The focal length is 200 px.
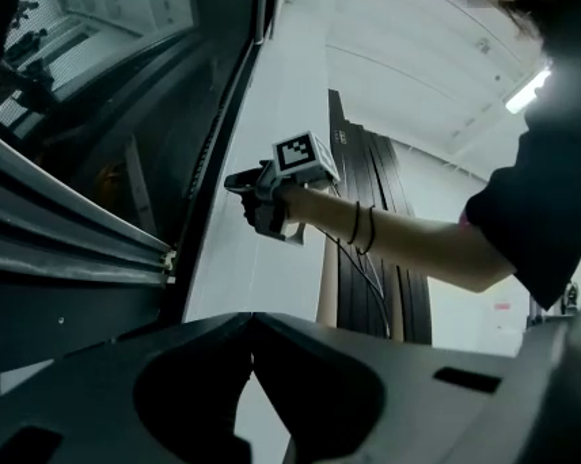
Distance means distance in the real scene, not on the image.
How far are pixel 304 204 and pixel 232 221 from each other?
183mm

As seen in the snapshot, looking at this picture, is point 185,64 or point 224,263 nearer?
point 185,64

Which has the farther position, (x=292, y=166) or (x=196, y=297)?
(x=196, y=297)

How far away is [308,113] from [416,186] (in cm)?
200.7

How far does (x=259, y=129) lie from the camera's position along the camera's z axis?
47.7cm

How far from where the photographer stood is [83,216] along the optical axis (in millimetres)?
101

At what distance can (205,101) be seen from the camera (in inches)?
12.31

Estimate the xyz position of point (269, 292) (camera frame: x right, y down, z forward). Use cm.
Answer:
(-3.8, 11.7, 39.0)

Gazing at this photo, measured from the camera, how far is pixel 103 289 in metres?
0.147

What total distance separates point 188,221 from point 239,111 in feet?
1.056

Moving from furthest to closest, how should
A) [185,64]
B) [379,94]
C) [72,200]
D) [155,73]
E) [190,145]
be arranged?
[379,94] > [190,145] > [185,64] > [155,73] > [72,200]

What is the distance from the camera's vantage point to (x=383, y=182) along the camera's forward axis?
0.761m

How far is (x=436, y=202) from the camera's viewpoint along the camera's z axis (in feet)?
6.897

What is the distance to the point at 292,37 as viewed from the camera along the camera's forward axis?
644 millimetres

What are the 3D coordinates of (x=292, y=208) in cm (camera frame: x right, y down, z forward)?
(0.3, -3.4, 29.5)

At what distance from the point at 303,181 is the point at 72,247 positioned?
11.18 inches

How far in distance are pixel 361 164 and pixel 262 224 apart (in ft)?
1.931

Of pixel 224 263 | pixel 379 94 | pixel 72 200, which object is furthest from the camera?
pixel 379 94

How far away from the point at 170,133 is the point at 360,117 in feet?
7.139

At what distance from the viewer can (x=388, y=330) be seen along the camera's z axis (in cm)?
61.9

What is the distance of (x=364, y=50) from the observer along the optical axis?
1.275 m

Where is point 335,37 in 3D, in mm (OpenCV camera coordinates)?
(425, -1463, 1189)

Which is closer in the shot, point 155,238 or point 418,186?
point 155,238
